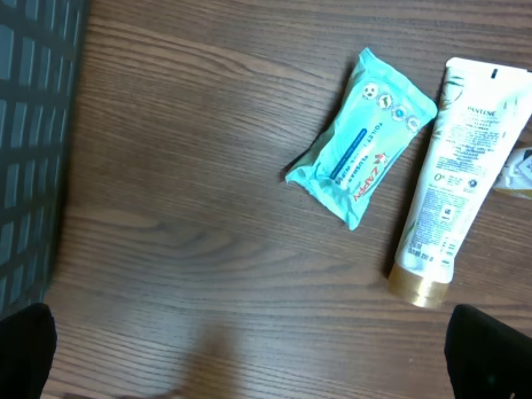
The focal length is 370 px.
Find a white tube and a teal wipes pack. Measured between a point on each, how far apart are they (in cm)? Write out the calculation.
White tube: at (491, 93), depth: about 31.6 cm
Teal wipes pack: at (386, 110), depth: about 30.4 cm
Offset in the image plane: about 9.6 cm
Depth offset = 31.6 - 30.4 = 1.2 cm
Straight-line distance = sqrt(offset in the image plane^2 + depth offset^2) = sqrt(9.6^2 + 1.2^2) = 9.7 cm
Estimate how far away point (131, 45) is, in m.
0.325
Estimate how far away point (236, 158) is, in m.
0.340
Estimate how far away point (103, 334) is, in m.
0.367
